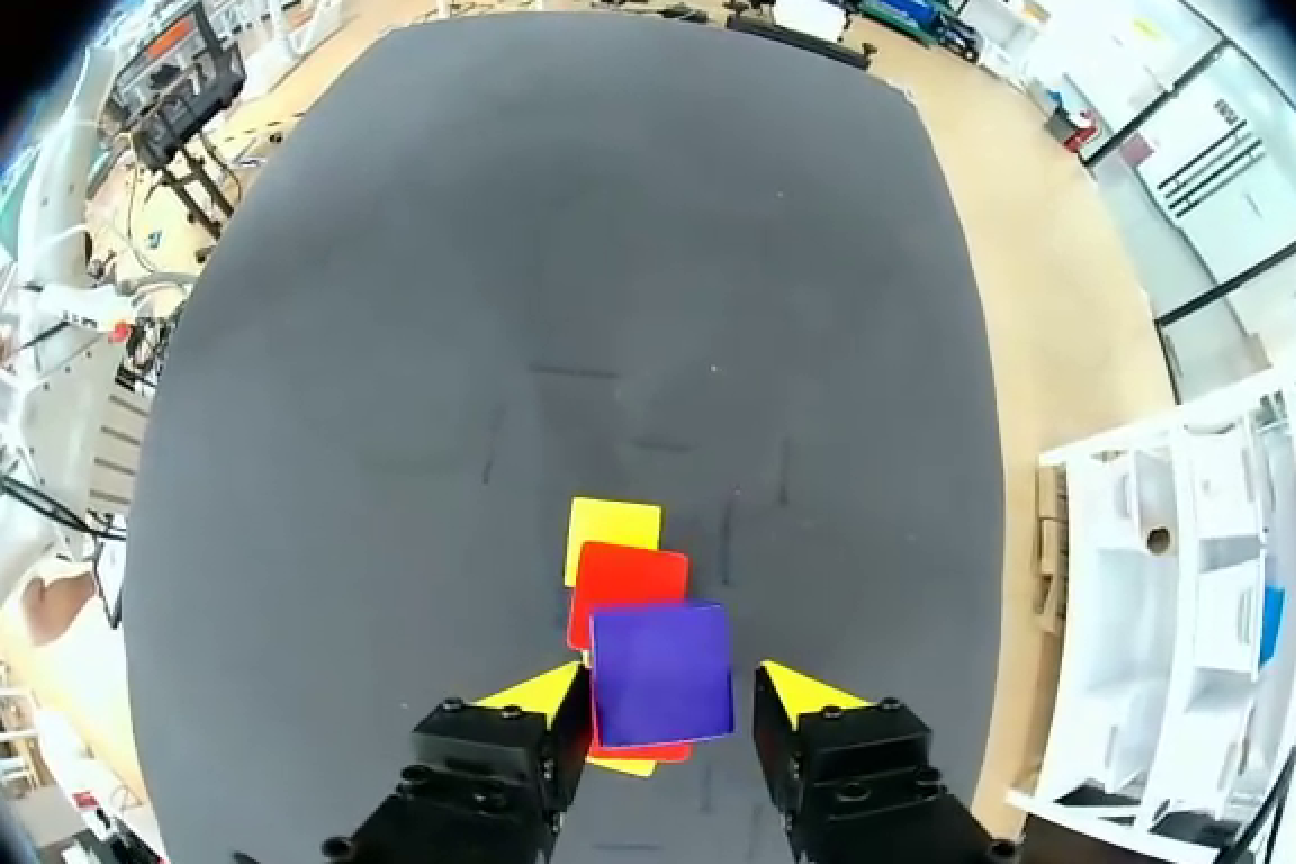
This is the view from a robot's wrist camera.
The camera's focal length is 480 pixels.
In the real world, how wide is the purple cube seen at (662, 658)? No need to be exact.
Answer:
3 cm
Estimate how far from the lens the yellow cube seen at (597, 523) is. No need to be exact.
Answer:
16 cm
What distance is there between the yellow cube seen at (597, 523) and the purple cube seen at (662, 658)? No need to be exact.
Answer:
7 cm
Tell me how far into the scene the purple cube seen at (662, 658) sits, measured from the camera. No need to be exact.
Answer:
10 cm
